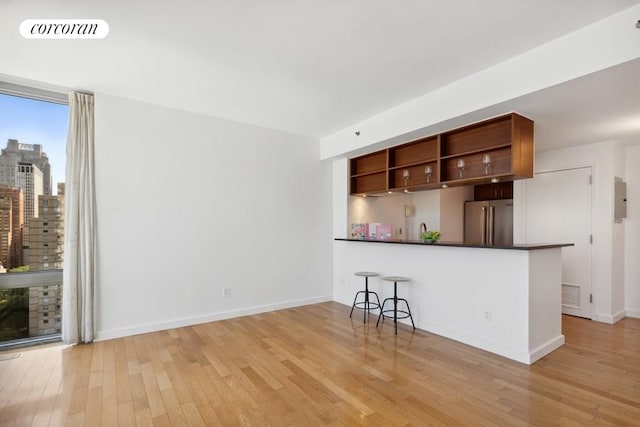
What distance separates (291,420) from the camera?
2143 millimetres

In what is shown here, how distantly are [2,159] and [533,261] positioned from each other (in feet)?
18.4

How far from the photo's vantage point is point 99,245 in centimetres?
363

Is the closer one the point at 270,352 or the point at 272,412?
the point at 272,412

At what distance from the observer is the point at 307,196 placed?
533 centimetres

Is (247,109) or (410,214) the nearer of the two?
(247,109)

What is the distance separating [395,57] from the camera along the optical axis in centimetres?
283

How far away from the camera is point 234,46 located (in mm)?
2678

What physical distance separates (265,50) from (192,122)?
1973 mm

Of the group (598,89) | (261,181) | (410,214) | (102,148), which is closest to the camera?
(598,89)

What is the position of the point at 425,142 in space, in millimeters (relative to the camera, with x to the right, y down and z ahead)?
(1437, -967, 4273)

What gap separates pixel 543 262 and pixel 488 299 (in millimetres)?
661

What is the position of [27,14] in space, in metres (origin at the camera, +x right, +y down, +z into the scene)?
(-2.14, -1.46, 2.30)

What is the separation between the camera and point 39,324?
3559 mm

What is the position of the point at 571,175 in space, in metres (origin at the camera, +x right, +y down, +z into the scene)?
(3.75, -0.57, 4.68)

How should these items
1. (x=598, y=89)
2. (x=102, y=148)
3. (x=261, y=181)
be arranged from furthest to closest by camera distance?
(x=261, y=181), (x=102, y=148), (x=598, y=89)

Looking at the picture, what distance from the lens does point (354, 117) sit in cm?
446

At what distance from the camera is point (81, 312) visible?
3512mm

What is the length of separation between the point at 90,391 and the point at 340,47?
3.49m

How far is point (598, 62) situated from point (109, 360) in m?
4.92

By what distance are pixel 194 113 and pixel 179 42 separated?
1.73m

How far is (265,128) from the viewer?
489cm
